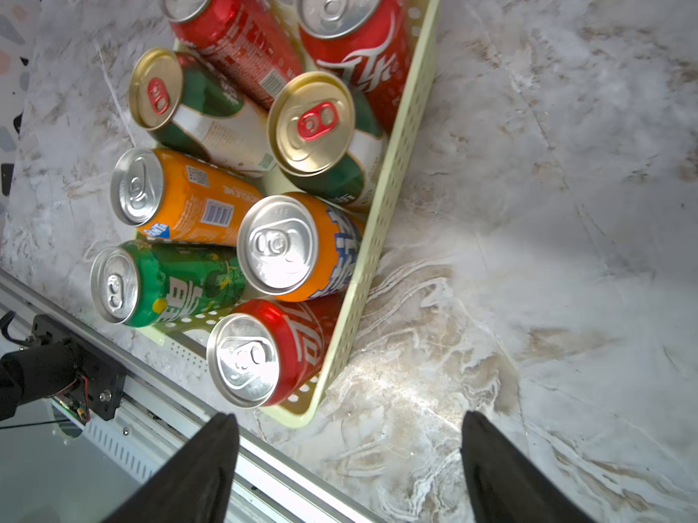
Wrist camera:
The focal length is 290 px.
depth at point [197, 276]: 25.1 cm
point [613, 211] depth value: 21.0 cm
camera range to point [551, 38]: 22.3 cm
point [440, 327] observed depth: 25.0 cm
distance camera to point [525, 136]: 22.9 cm
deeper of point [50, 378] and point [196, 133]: point [50, 378]
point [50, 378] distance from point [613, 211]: 61.5 cm
